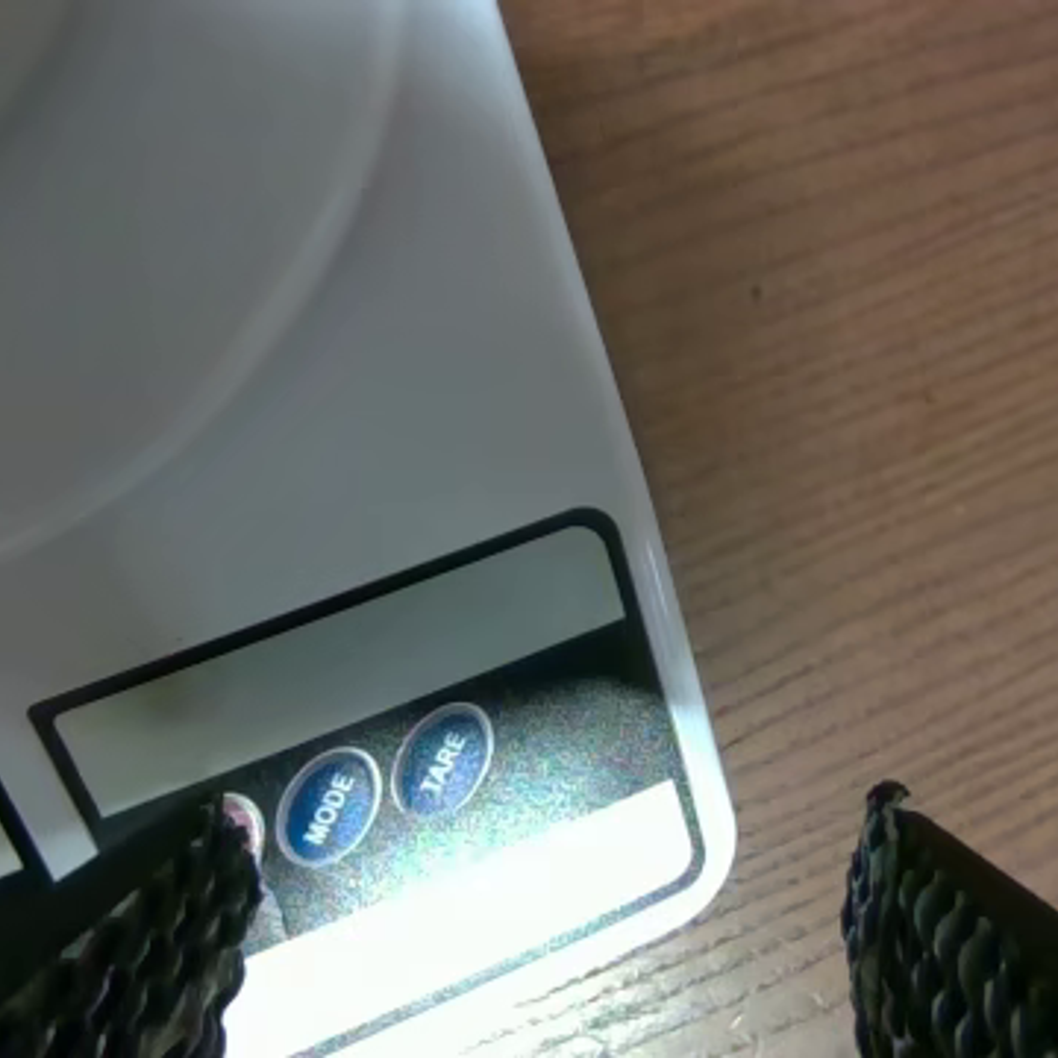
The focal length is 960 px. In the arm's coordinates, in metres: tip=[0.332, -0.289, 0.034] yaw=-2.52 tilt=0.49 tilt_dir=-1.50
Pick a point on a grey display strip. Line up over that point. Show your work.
Grey display strip: pixel (345, 662)
Spot straight below the gripper: (499, 795)
Gap right in the picture ≈ -0.019 m
Gap up in the picture ≈ 0.018 m
Picture right, in the arm's axes = (cos(yaw), sin(yaw)) = (cos(-2.52), sin(-2.52)) = (-0.813, -0.582)
Picture up, in the arm's axes = (-sin(yaw), cos(yaw)) = (0.582, -0.813)
Move = gap right × picture right + gap up × picture up = -0.019 × (-0.813, -0.582) + 0.018 × (0.582, -0.813) = (0.026, -0.004) m
Goal = tip + move = (0.332, -0.289) + (0.026, -0.004) = (0.358, -0.293) m
Length of the move = √(0.026² + (-0.004)²) = 0.026 m
Lined up already (within 0.02 m)? 0.026 ≥ 0.02, so no
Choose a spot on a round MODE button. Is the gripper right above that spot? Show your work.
Round MODE button: pixel (330, 806)
Spot straight below the gripper: (499, 795)
Gap right in the picture ≈ -0.020 m
Gap up in the picture ≈ 0.001 m
Picture right, in the arm's axes = (cos(yaw), sin(yaw)) = (cos(-2.52), sin(-2.52)) = (-0.813, -0.582)
Picture up, in the arm's axes = (-sin(yaw), cos(yaw)) = (0.582, -0.813)
Move = gap right × picture right + gap up × picture up = -0.020 × (-0.813, -0.582) + 0.001 × (0.582, -0.813) = (0.017, 0.011) m
Goal = tip + move = (0.332, -0.289) + (0.017, 0.011) = (0.349, -0.278) m
Length of the move = √(0.017² + 0.011²) = 0.02025 m
Lined up (within 0.02 m)? 0.02025 ≥ 0.02, so no
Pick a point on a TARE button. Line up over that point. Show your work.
TARE button: pixel (442, 762)
Spot straight below the gripper: (499, 795)
Gap right in the picture ≈ -0.007 m
Gap up in the picture ≈ 0.005 m
Picture right, in the arm's axes = (cos(yaw), sin(yaw)) = (cos(-2.52), sin(-2.52)) = (-0.813, -0.582)
Picture up, in the arm's axes = (-sin(yaw), cos(yaw)) = (0.582, -0.813)
Move = gap right × picture right + gap up × picture up = -0.007 × (-0.813, -0.582) + 0.005 × (0.582, -0.813) = (0.009, 0.000) m
Goal = tip + move = (0.332, -0.289) + (0.009, 0.000) = (0.341, -0.289) m
Length of the move = √(0.009² + 0.000²) = 0.009 m
Lined up already (within 0.02 m)? 0.009 < 0.02, so yes
